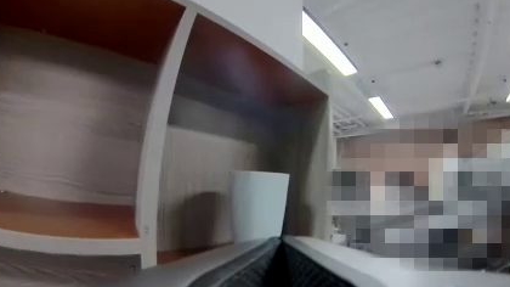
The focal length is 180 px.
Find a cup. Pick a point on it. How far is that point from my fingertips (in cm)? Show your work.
Where the fingertips would meet: pixel (288, 234), depth: about 11.0 cm
Cup: pixel (260, 204), depth: about 20.8 cm
Ahead = object depth - fingertip depth = 20.8 - 11.0 = 9.8 cm
Right of the fingertips: about -2.6 cm
Down from the fingertips: about 1.0 cm
Distance = sqrt(ahead^2 + right^2 + down^2) = sqrt(9.8^2 + (-2.6)^2 + 1.0^2) = 10.2 cm
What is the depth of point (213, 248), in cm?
26.0
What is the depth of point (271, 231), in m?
0.212
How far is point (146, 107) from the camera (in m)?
0.222
